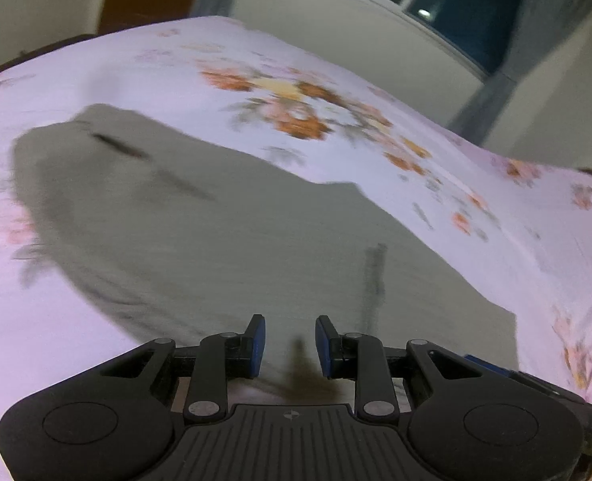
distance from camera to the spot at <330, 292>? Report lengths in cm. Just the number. 24.4
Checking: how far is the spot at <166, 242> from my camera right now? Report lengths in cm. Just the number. 20.5
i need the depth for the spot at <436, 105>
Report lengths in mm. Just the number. 1731
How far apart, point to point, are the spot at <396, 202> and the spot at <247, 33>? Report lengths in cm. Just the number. 88.1
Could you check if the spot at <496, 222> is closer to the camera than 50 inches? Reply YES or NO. YES
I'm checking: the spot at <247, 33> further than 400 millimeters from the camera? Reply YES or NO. YES
